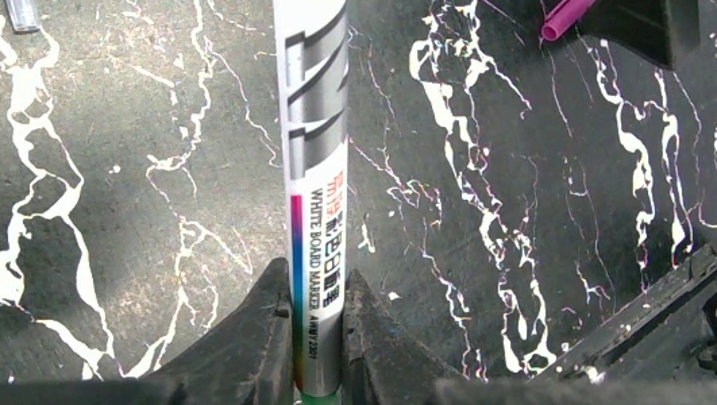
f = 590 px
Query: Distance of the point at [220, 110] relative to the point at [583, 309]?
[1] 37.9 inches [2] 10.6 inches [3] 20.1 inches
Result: 2
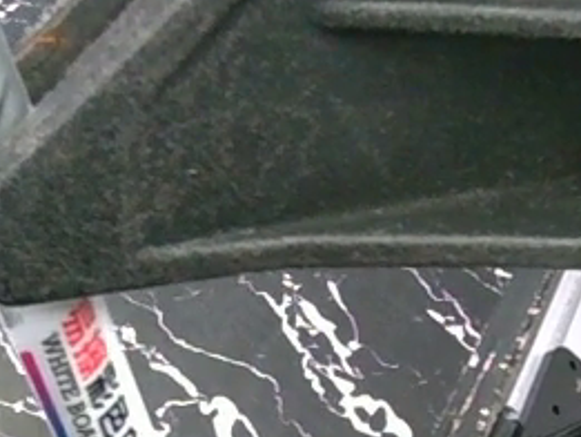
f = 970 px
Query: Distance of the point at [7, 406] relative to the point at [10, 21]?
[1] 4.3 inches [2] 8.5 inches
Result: 2
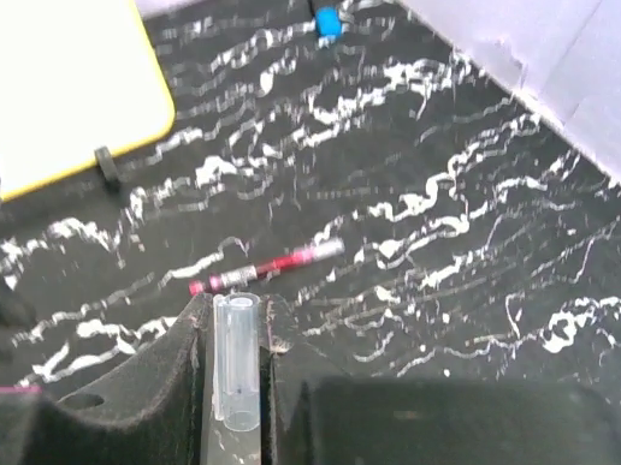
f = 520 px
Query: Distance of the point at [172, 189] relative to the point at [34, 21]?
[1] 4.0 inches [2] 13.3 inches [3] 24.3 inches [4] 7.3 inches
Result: 4
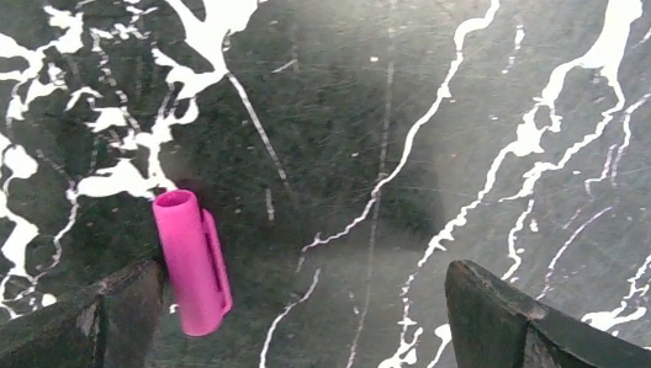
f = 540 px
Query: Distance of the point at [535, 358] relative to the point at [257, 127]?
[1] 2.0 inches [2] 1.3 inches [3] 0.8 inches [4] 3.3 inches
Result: 4
